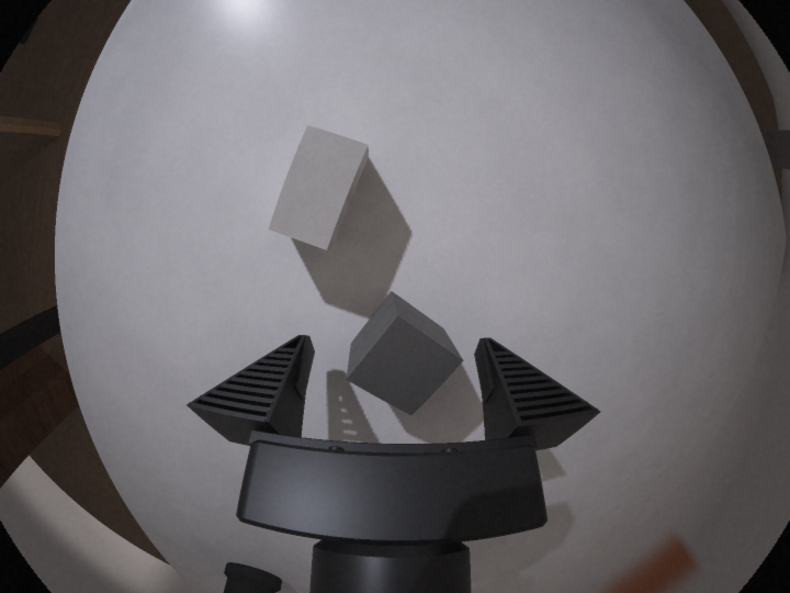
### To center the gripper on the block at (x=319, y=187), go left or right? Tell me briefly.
Left.

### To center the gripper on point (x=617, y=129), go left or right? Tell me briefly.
Right.

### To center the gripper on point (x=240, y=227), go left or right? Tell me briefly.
Left.

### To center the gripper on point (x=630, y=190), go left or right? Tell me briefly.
Right.

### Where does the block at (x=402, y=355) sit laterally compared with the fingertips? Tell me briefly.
0.3 centimeters right, roughly.

